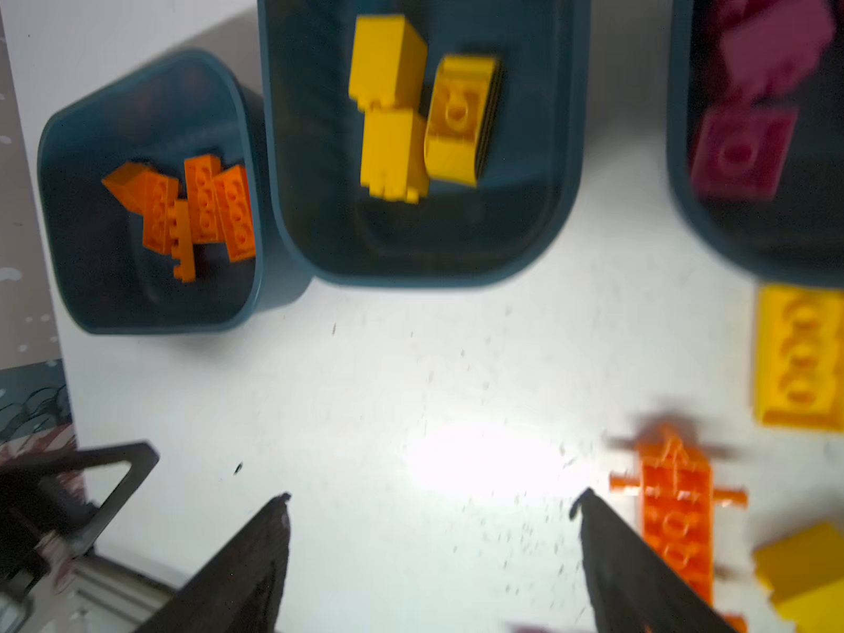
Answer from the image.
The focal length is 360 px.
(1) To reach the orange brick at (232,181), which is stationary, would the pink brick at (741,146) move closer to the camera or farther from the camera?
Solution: Farther.
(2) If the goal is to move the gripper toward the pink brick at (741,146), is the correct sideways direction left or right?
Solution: Right.
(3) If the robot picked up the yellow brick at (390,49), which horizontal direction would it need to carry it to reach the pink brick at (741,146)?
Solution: Right.
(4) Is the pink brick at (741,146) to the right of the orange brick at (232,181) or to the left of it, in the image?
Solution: Right.
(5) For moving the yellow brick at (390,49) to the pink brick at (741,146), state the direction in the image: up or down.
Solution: Down.
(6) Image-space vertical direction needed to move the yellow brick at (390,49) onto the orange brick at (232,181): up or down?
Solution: Down.
